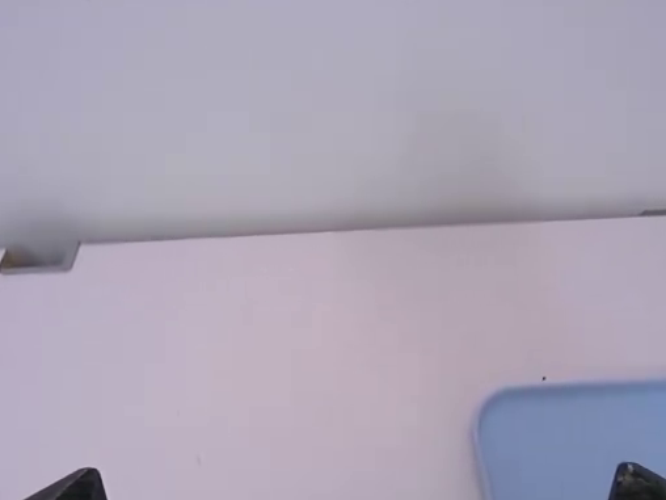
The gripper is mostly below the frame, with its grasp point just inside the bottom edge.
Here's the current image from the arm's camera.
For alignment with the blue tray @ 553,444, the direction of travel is right.
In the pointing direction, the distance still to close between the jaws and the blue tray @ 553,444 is 0.199 m.
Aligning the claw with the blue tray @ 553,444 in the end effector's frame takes 0.131 m to the right and 0.160 m down.
